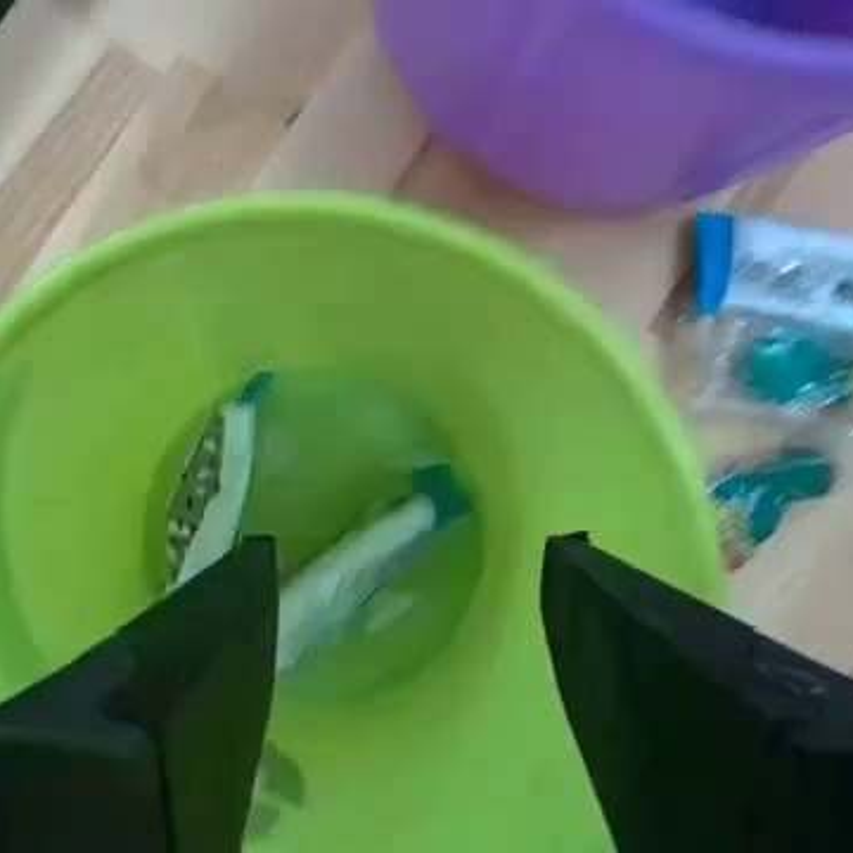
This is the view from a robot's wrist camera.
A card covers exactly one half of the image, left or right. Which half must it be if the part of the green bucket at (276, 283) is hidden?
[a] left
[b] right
[a] left

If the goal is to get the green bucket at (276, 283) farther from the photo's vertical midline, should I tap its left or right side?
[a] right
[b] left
[a] right

